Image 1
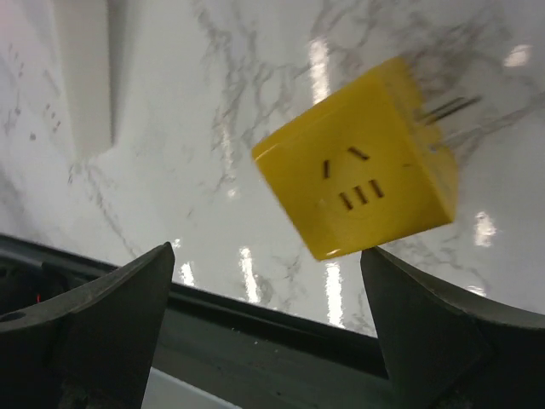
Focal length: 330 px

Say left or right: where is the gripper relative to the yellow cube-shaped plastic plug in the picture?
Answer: left
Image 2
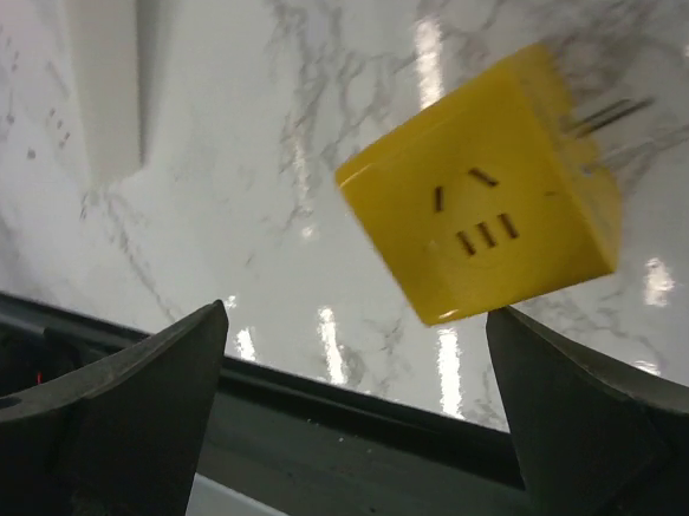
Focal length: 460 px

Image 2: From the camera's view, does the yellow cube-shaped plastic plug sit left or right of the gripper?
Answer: right
